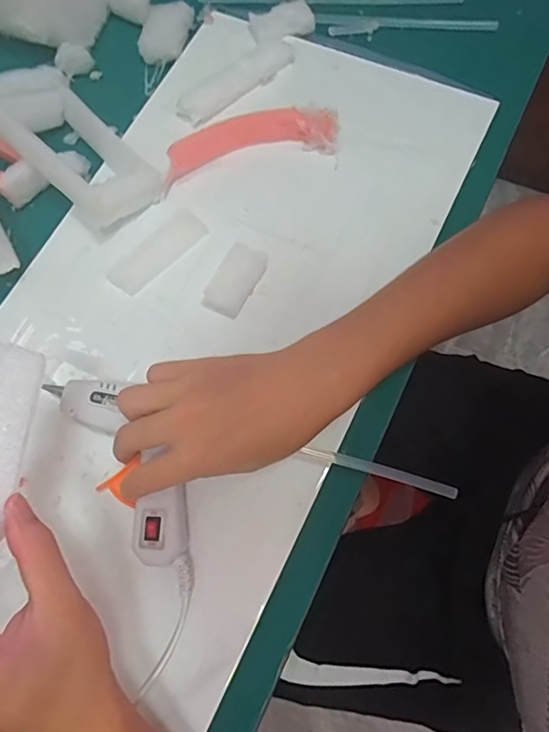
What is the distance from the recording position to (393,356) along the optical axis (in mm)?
316

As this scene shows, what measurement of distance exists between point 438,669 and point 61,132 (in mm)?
607

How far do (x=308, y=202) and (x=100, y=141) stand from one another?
7.70 inches

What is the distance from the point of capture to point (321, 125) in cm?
44.0

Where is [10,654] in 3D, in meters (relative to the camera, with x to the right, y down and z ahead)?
(-0.115, 0.126, 0.223)

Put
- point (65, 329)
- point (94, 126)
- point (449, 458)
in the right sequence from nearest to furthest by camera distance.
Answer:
point (65, 329)
point (94, 126)
point (449, 458)

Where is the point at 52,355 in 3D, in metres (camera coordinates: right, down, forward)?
(-0.178, -0.008, 0.410)

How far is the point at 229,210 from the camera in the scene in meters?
0.440

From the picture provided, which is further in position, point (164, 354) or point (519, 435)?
point (519, 435)

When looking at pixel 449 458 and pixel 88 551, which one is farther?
pixel 449 458

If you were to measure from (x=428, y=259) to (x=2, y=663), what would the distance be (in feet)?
1.050

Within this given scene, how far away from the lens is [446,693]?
46.2 centimetres

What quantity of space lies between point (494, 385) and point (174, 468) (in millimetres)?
377

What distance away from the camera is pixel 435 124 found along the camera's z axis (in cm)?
46.2

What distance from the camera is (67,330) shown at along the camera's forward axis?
41.8cm

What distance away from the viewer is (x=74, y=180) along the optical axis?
0.405 meters

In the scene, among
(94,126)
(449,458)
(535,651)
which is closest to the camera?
(535,651)

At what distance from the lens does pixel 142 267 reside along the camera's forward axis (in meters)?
0.430

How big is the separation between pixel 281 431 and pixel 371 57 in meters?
0.398

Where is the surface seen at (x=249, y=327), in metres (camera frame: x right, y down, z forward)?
(-0.021, -0.031, 0.418)

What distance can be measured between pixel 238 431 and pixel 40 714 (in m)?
0.163

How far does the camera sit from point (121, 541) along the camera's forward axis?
0.367 meters

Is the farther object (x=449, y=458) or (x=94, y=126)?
(x=449, y=458)
